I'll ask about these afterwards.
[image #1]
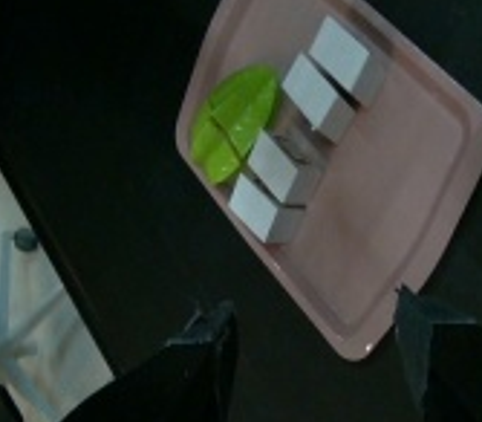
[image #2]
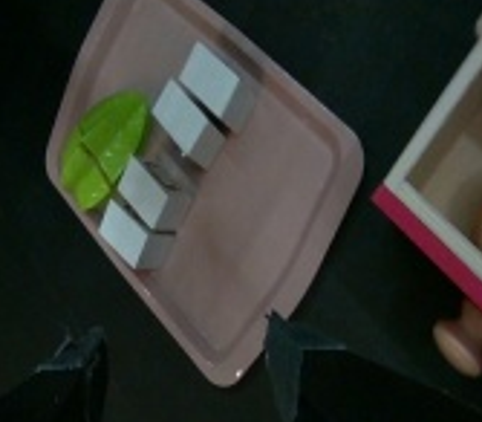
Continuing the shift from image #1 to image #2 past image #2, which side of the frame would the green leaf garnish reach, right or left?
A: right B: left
B
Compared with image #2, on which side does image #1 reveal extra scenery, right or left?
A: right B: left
B
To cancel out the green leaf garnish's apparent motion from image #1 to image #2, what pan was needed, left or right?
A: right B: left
B
